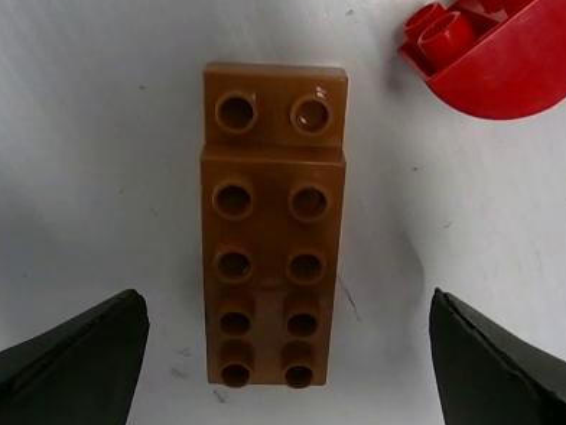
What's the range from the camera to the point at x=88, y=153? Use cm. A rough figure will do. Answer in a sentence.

As far as I can tell, the point at x=88, y=153 is 14 cm from the camera.

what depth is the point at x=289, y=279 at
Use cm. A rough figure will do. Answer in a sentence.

The estimated depth of the point at x=289, y=279 from the camera is 13 cm.

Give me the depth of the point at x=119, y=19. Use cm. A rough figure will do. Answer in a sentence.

The depth at the point at x=119, y=19 is 13 cm.

